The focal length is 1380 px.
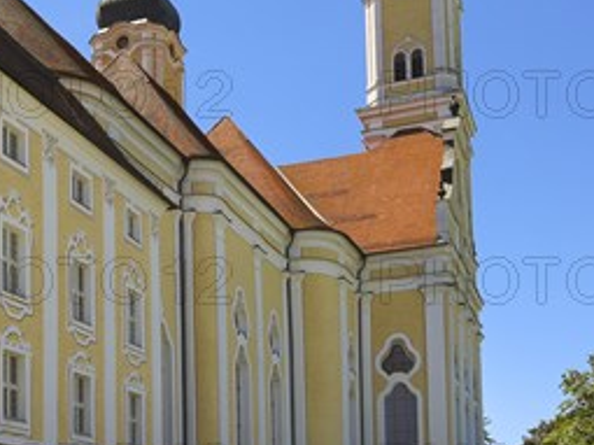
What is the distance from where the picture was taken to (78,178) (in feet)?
115

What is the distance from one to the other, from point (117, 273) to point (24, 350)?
7.18 m

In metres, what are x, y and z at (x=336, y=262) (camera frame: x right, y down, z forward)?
(1.59, 1.60, 56.83)

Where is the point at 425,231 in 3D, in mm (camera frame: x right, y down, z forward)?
(5573, 387, 61505)

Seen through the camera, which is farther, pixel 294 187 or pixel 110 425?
pixel 294 187

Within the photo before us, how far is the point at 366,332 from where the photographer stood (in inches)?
2370

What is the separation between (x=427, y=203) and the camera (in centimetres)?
6353

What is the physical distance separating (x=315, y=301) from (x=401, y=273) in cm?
611

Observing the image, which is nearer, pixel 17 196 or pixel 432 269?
pixel 17 196

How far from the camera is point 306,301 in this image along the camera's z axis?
55.8 metres

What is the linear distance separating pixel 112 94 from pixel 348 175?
27446 millimetres

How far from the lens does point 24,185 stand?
103 feet

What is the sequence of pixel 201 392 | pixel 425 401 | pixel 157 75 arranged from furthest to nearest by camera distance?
pixel 157 75 → pixel 425 401 → pixel 201 392

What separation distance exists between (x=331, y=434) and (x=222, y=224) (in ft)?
41.8

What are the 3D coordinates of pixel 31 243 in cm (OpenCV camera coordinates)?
(-616, 50, 3163)

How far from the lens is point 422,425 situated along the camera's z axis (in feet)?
194

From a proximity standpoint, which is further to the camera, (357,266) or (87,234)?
(357,266)

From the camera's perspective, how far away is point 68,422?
3301cm

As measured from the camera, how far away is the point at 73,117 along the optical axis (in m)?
34.9

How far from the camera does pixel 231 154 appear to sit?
58.3 m

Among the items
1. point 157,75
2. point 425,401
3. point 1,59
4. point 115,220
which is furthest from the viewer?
point 157,75

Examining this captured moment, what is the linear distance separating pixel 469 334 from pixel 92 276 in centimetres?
3519

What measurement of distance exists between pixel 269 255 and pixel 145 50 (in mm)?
23449
